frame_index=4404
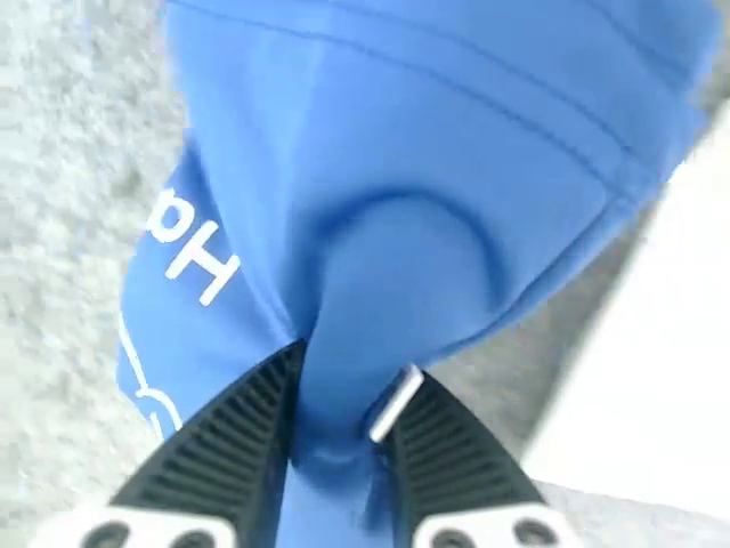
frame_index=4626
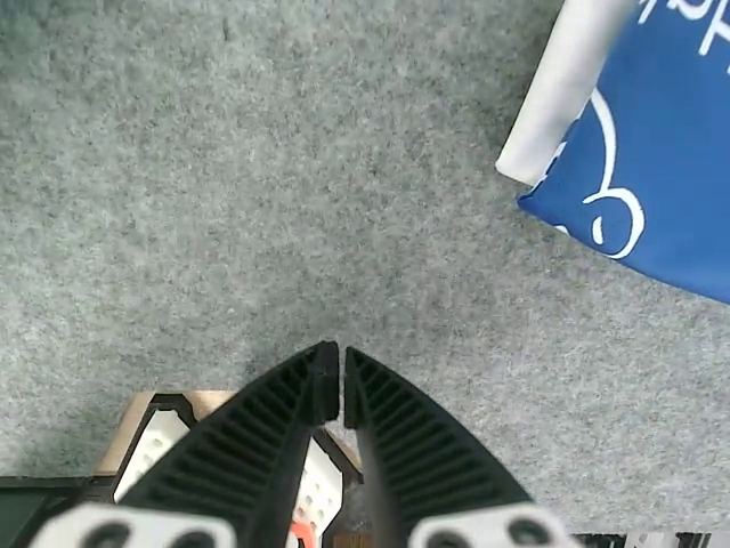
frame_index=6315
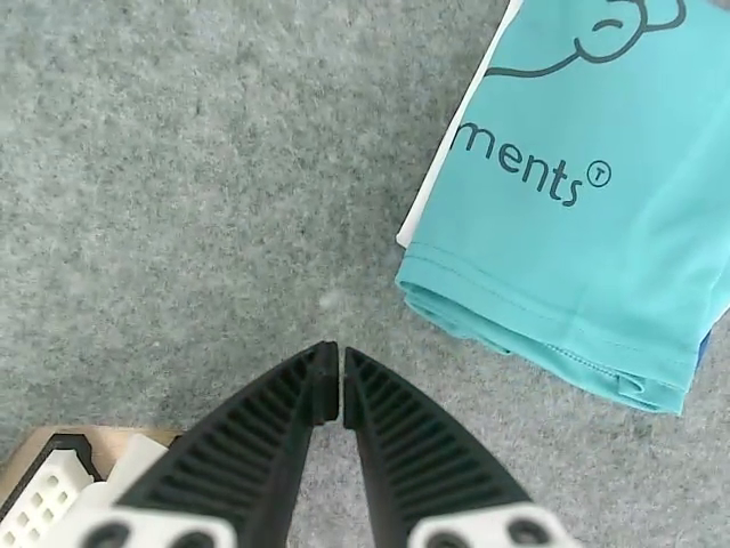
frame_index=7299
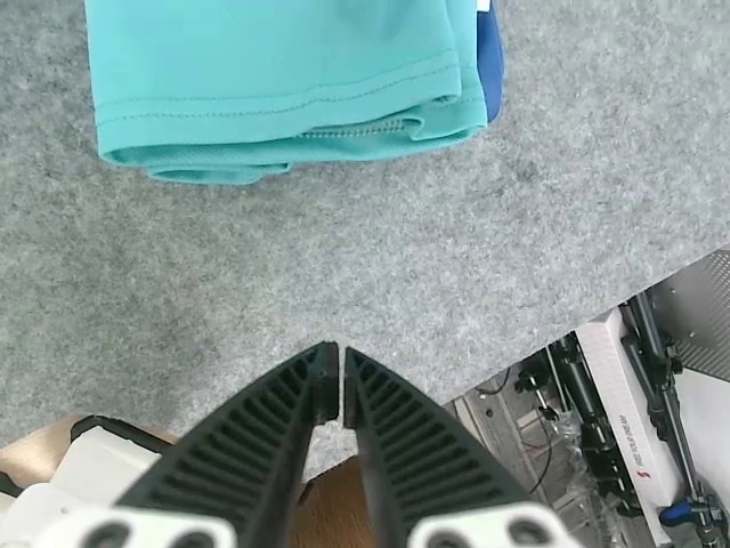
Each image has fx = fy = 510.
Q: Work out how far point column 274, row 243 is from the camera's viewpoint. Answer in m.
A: 0.262 metres
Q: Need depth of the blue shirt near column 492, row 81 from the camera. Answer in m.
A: 0.224 metres
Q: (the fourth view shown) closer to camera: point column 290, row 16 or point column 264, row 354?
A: Point column 290, row 16
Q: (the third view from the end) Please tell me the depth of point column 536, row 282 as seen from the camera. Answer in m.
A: 0.222 metres
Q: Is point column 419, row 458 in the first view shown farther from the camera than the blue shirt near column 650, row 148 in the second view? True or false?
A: False
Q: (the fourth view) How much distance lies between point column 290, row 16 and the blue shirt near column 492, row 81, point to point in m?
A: 0.089 metres
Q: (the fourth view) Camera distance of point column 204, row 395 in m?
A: 0.265 metres
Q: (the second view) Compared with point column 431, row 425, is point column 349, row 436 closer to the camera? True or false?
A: False
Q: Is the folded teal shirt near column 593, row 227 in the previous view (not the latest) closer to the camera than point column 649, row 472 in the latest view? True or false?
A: True
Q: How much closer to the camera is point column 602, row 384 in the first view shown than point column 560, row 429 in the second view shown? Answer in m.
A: 0.058 metres
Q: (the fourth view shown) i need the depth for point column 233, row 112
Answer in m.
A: 0.193 metres
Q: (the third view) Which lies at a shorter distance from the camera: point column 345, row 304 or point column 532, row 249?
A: Point column 532, row 249
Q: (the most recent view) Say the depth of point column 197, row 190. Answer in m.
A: 0.249 metres
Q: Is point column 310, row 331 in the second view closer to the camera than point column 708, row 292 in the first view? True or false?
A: False
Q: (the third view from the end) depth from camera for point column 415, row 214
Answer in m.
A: 0.209 metres
